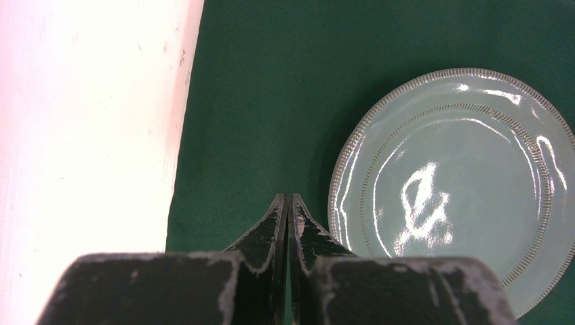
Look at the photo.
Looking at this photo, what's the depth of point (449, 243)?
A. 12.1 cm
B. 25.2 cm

B. 25.2 cm

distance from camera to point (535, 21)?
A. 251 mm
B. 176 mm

A. 251 mm

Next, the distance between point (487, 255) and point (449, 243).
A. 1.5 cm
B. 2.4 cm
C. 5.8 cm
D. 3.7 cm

D. 3.7 cm

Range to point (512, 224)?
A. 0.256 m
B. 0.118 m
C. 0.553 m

A. 0.256 m

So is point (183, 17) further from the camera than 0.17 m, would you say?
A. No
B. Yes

B. Yes

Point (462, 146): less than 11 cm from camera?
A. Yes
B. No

B. No

